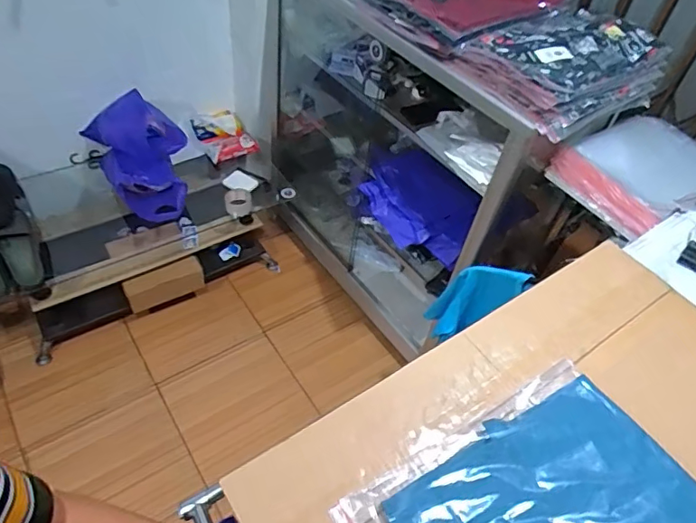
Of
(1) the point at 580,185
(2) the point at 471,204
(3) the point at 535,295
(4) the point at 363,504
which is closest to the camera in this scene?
(4) the point at 363,504

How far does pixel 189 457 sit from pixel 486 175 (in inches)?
45.75

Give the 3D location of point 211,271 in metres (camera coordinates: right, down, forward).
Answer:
(-0.506, 0.038, 1.921)

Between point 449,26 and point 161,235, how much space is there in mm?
1228

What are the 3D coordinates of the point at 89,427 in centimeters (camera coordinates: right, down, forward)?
(-78.6, 50.5, 158.4)

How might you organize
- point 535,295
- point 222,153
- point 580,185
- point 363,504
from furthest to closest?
point 222,153 → point 580,185 → point 535,295 → point 363,504

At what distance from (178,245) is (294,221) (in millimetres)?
513

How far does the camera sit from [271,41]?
1796mm

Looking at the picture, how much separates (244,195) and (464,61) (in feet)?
2.937

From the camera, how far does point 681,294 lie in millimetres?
845

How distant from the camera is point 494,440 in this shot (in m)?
0.614

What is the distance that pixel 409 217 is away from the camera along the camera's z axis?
1.428 m

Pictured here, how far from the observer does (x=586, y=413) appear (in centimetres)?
65.2

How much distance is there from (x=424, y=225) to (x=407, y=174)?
7.15 inches

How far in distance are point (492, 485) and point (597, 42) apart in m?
0.949

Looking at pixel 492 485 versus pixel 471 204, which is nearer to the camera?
pixel 492 485

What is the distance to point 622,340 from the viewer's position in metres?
0.761

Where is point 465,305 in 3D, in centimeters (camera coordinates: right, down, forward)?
(29.5, 11.0, 130.8)

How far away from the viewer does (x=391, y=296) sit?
190.4 cm

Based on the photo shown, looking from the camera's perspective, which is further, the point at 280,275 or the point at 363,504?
the point at 280,275

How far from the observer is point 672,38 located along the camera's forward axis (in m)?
1.959

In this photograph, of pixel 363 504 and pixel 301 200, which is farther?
pixel 301 200

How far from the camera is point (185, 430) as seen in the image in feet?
5.383
